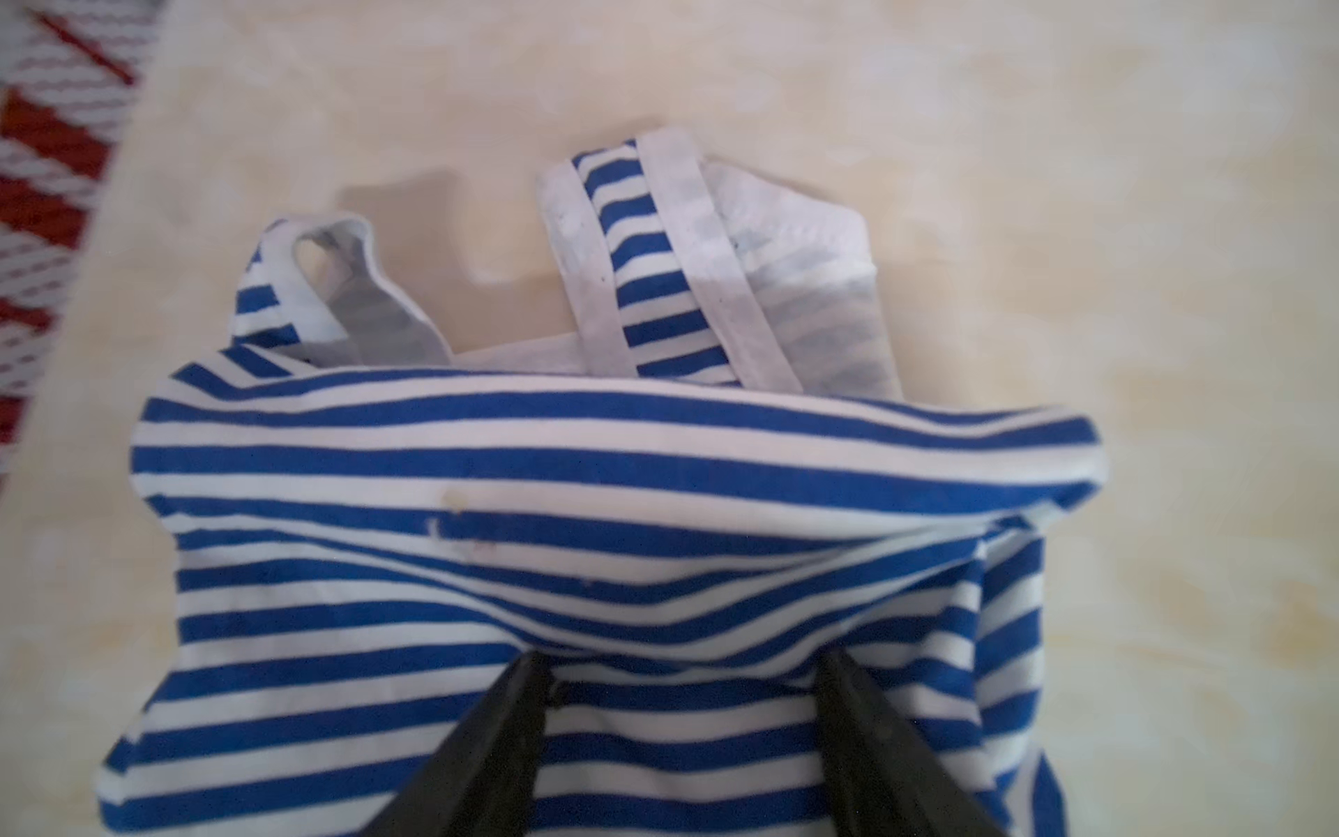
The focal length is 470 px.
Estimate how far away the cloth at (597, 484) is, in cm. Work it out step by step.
Real size: about 15.9 cm
Endpoints: (134, 484), (1099, 484)
Apparent size = 1099 - 134 = 965 px
Depth = focal length * real size / apparent size = 470 * 15.9 / 965 = 7.7 cm
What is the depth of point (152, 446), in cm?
8.4
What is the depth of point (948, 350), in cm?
11.3
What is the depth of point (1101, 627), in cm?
9.9
